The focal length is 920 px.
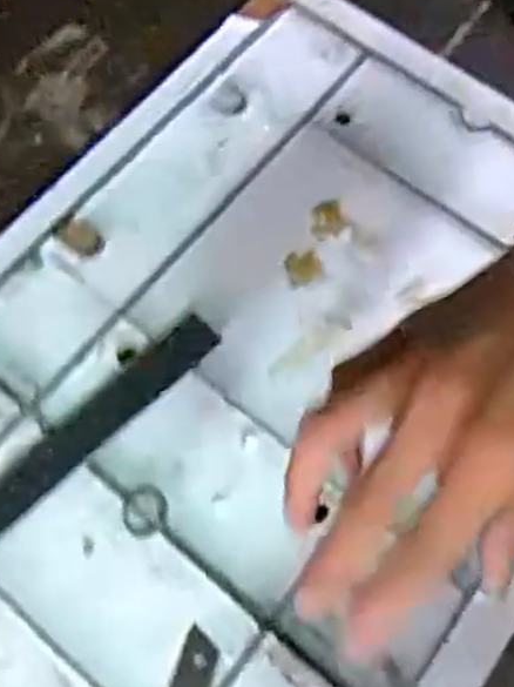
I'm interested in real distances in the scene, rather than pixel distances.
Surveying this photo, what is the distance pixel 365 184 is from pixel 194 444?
0.17 meters

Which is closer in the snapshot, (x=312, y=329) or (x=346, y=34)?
(x=312, y=329)

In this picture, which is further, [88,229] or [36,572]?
[88,229]

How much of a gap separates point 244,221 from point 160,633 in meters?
0.21

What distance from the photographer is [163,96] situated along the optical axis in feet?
1.80

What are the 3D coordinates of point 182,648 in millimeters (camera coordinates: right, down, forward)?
(-32, 134, 451)

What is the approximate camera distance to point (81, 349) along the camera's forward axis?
504 mm

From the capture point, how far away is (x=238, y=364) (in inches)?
19.34

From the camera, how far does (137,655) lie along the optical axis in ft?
1.48

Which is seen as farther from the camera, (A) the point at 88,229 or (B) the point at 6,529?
(A) the point at 88,229

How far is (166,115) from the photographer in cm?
54.5

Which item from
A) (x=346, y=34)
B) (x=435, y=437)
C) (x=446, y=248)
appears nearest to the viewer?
(x=435, y=437)

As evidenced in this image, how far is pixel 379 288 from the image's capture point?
1.644 ft

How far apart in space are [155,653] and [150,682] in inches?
0.46

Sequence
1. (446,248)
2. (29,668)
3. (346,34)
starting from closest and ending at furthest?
(29,668) → (446,248) → (346,34)

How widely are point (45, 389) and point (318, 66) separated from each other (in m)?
0.25

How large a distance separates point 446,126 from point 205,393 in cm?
21.0

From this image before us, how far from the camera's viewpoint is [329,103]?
21.46 inches

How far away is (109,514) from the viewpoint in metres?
0.47

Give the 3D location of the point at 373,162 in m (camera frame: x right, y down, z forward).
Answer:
(0.069, -0.106, 0.527)

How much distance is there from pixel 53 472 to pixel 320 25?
31.0 cm

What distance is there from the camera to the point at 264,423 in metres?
0.48

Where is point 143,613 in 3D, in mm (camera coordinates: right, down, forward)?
(-51, 120, 457)
